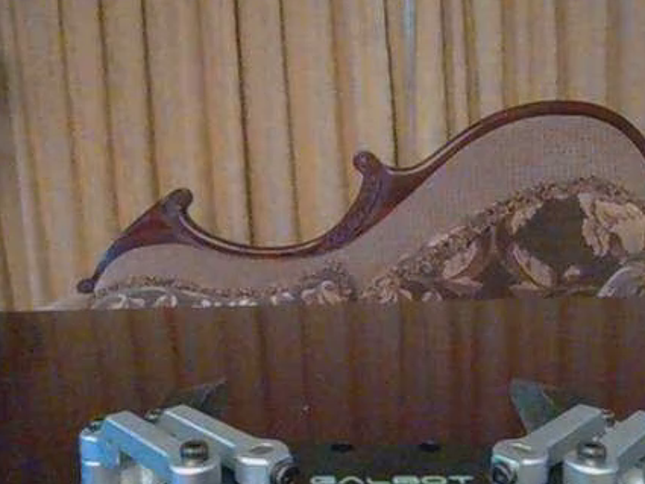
- Along the viewing direction, how far away is point (23, 220)?
- 7.9 feet
- What's the z-distance of point (20, 62) from the camera?
- 7.7 feet
- Of point (481, 9) and point (641, 150), which is a longer way from the camera?
- point (481, 9)
- Has point (314, 61) got more than 3 feet of space between it and the camera? (yes/no)
- yes
